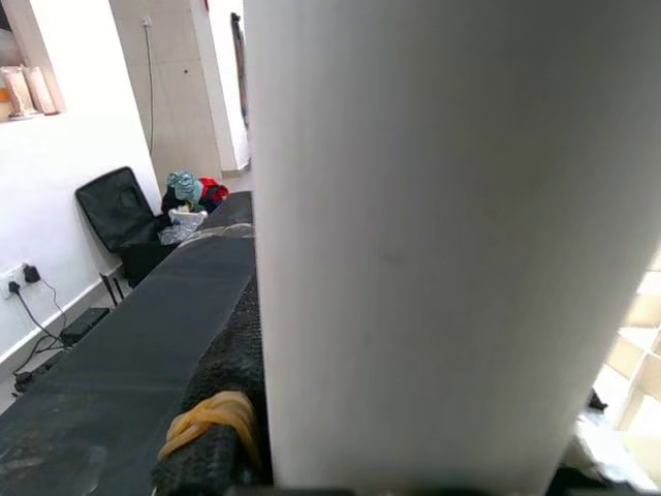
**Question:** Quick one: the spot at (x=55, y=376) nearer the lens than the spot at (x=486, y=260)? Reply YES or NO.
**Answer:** NO

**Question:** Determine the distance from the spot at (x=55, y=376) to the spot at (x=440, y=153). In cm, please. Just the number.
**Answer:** 45.2

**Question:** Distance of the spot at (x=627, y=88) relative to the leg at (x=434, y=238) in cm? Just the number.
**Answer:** 2.4

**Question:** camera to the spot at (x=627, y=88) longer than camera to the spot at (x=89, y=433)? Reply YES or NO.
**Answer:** NO

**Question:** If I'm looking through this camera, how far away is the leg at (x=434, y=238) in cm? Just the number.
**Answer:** 4.8

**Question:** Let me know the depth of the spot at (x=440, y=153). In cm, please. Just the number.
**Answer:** 4.5

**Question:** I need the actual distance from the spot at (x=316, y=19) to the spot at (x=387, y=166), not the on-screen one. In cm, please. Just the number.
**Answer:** 1.7

